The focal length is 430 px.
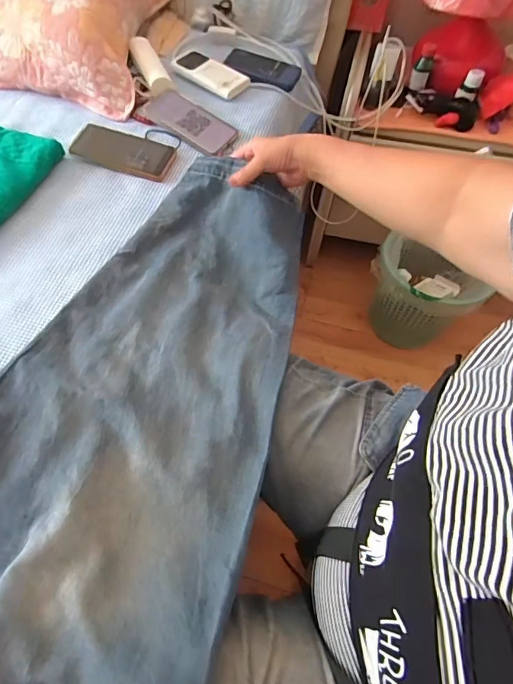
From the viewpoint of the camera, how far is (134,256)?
597 mm

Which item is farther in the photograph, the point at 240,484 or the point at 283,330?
the point at 283,330

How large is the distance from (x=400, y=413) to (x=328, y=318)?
2.305ft

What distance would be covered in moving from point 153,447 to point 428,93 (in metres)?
0.971

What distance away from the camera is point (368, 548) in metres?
0.330

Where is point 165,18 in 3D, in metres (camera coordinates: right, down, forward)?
(-0.197, -0.677, 0.927)

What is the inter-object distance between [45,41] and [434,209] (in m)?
0.709

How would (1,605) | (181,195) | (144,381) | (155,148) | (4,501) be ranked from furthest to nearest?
(155,148)
(181,195)
(144,381)
(4,501)
(1,605)

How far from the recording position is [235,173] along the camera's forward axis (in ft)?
1.980

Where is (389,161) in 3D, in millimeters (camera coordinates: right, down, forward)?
(148, -204, 518)

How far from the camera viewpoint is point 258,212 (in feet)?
2.017

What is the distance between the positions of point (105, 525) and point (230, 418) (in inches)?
6.69

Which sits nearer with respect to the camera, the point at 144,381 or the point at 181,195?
the point at 144,381

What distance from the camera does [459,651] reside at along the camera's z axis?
23.0cm

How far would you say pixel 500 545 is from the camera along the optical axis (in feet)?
0.775

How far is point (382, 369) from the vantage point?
111.9 cm

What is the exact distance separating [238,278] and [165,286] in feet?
0.344

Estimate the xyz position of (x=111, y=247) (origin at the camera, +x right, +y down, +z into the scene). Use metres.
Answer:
(-0.211, -0.134, 0.606)

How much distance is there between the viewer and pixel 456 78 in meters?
1.017

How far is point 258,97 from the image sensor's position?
0.821 metres

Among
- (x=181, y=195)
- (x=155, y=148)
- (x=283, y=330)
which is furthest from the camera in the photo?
(x=155, y=148)

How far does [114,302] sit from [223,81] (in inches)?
19.84

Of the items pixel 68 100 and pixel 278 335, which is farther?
pixel 68 100
